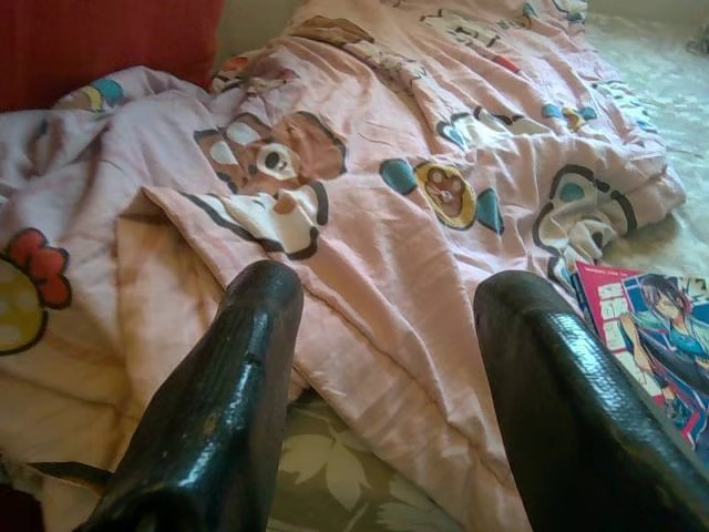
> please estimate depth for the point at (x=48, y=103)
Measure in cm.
The point at (x=48, y=103) sits about 43.9 cm away.
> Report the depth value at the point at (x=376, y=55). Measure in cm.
74.8 cm.
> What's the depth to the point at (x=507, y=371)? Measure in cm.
8.6 cm or so.
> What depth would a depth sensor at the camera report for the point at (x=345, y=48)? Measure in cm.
77.7 cm.
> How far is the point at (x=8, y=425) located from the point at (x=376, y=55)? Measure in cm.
It comes to 70.0 cm.
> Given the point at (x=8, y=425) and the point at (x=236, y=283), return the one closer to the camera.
The point at (x=236, y=283) is the nearer one.
